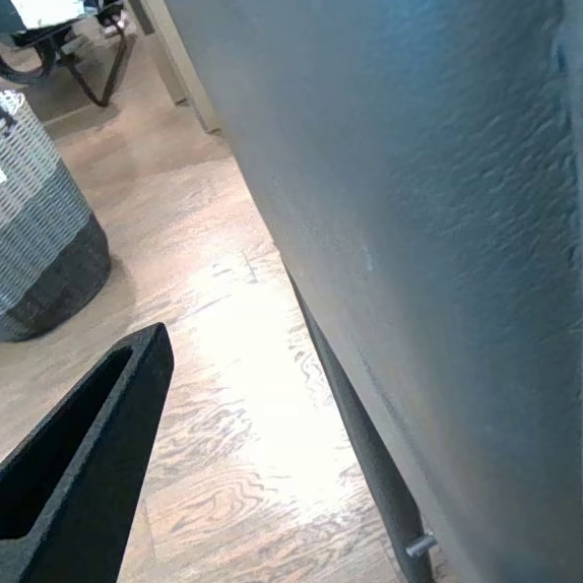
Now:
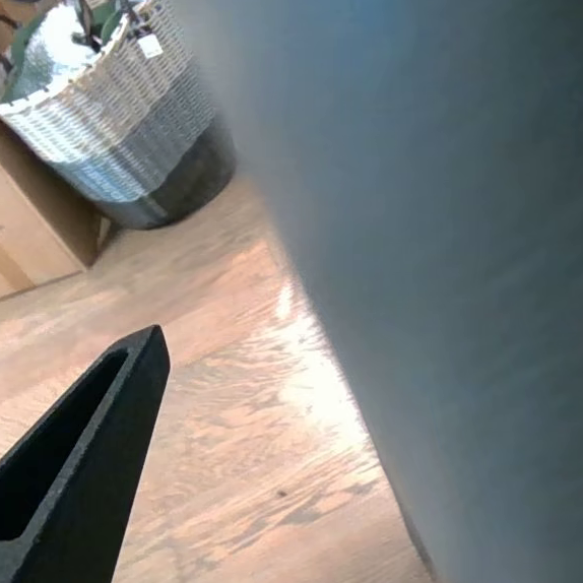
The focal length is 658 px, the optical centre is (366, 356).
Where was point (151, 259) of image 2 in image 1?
[11, 376]
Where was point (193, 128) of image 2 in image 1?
[53, 244]
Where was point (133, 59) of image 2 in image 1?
out of view
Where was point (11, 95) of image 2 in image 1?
out of view
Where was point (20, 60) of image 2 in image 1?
out of view
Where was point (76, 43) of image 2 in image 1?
out of view
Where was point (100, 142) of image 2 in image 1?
out of view
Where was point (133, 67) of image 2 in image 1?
out of view
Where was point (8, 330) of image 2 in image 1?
out of view
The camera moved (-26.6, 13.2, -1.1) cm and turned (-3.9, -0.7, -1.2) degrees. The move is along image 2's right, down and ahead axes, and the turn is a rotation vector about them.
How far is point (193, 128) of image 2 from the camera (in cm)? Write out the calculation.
In image 1: (53, 244)
Lens distortion: small
Corrected for the turn = (53, 244) rotated by (3.9, 0.7, 1.2) degrees = (61, 192)
Disparity in x = 61 - 193 = -132 px
Pixels from centre = 61 - 366 = -305 px
Depth = (focal length * move right - pixels from centre * move ahead) / disparity = (658 * (-26.6) - (-305) * (-1.1)) / (-132) = (-17502.8 - 335.5) / (-132) = -17838.3 / (-132) = 135.1 cm
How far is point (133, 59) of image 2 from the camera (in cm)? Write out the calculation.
In image 1: out of view, so can't triangulate
Depth by eye: about 117.0 cm
